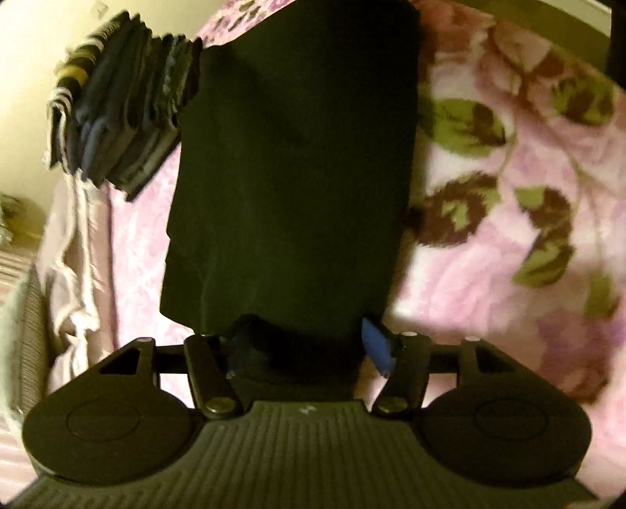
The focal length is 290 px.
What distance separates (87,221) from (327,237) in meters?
0.742

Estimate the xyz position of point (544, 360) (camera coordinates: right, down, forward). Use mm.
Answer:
(129, 59, 112)

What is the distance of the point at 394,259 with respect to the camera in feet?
0.571

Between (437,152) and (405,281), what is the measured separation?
0.303ft

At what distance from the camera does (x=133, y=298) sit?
46.1 cm

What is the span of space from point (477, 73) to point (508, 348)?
0.196m

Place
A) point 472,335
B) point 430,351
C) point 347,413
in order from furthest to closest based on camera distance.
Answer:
point 472,335 > point 430,351 > point 347,413

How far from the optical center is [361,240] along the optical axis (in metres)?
0.172

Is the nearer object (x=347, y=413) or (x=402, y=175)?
(x=347, y=413)

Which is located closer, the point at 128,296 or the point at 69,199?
the point at 128,296

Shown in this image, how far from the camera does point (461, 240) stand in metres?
0.161

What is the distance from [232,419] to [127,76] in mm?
575

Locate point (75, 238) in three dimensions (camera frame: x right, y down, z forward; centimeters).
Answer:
(-59.2, -3.7, 55.2)

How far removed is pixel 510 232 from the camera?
0.141m

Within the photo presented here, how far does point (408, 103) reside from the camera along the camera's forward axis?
18.0 cm

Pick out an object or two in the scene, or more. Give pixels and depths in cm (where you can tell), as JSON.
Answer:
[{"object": "pink floral bedspread", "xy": [489, 251], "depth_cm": 14.8}, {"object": "cream wall", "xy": [27, 78]}, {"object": "black garment", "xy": [297, 165]}]

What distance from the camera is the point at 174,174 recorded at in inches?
17.43

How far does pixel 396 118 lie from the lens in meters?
0.180
